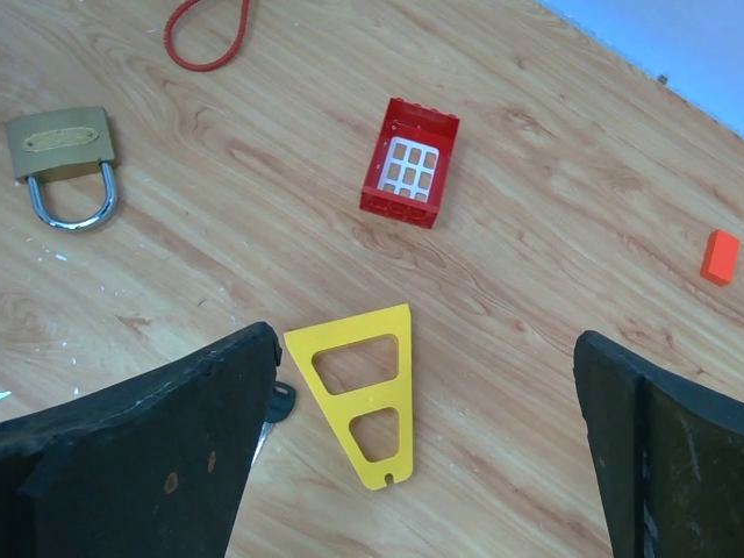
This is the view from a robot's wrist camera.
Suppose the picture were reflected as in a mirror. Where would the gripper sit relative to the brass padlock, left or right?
Left.
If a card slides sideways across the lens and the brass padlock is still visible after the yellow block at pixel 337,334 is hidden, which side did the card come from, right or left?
Right.
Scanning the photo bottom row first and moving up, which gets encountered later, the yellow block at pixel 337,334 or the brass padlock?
The brass padlock.
